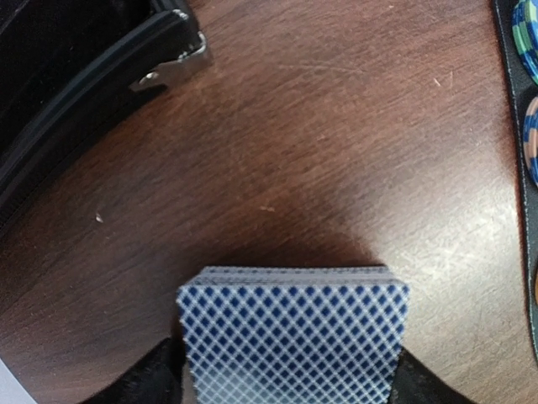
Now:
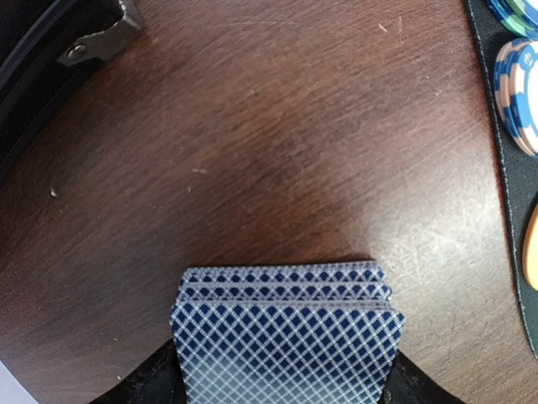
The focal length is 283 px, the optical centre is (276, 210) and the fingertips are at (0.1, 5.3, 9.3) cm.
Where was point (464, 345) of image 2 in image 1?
[481, 362]
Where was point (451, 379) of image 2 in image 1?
[468, 393]
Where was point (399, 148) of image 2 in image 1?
[444, 193]
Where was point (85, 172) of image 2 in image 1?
[139, 200]
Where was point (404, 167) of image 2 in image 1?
[447, 210]
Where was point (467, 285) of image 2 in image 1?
[488, 310]
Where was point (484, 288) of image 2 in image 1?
[502, 312]
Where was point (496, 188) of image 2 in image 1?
[517, 226]
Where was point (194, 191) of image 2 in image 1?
[261, 228]
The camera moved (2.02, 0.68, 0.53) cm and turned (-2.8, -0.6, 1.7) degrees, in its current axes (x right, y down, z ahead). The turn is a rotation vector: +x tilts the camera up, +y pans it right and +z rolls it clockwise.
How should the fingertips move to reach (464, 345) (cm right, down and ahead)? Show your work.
In image 1: (481, 362)
Lens distortion: too large to triangulate
Estimated depth: about 9.4 cm
Right of the camera: about 8.1 cm
Down from the camera: about 5.8 cm
Offset = (right, down, depth) - fingertips = (8.1, 5.8, 9.4) - (0.1, 5.3, 9.3) = (8.0, 0.5, 0.1) cm
Between the fingers? no
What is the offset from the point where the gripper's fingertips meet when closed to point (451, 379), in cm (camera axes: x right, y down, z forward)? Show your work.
In image 1: (468, 393)
Lens distortion: too large to triangulate
Estimated depth: about 9.9 cm
Right of the camera: about 8.2 cm
Down from the camera: about 7.9 cm
Offset = (right, down, depth) - fingertips = (8.2, 7.9, 9.9) - (0.1, 5.3, 9.3) = (8.1, 2.6, 0.6) cm
Between the fingers? no
